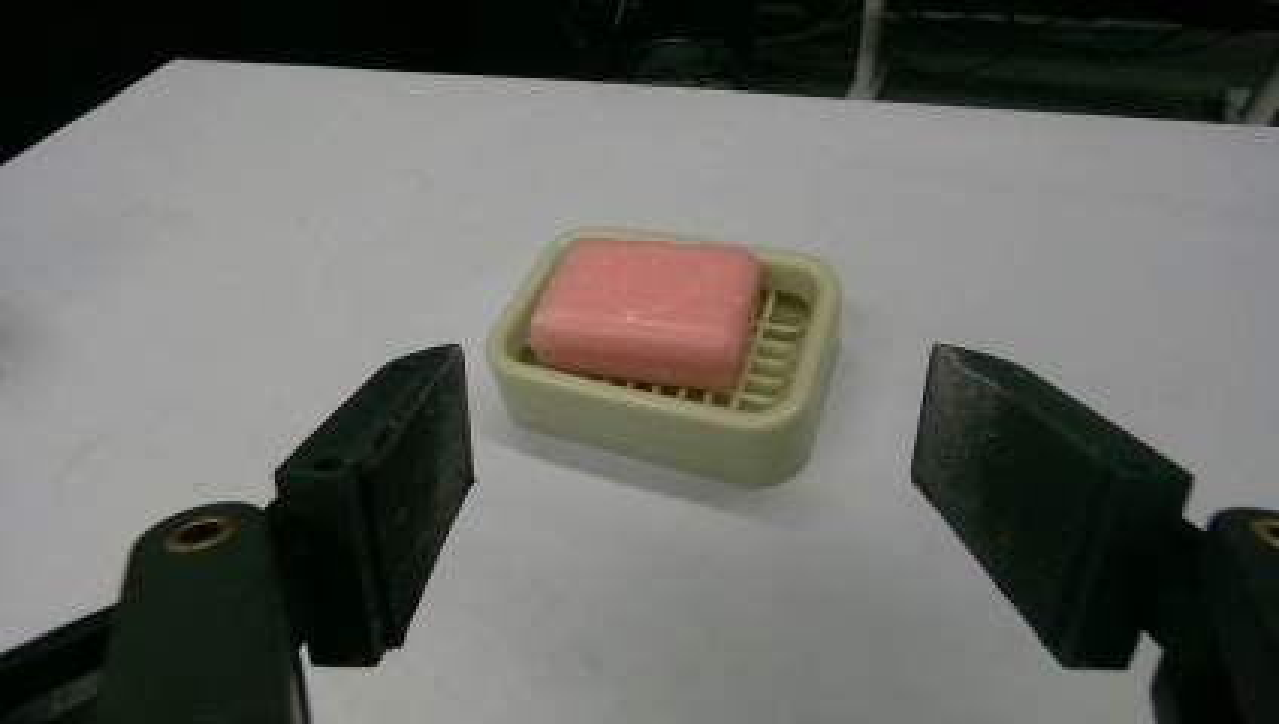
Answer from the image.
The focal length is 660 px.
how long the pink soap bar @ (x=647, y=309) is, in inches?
3.0 inches
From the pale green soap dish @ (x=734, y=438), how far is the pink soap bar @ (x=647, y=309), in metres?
0.054 metres
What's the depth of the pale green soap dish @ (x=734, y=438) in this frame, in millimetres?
210 millimetres
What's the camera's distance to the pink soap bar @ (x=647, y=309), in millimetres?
227 millimetres
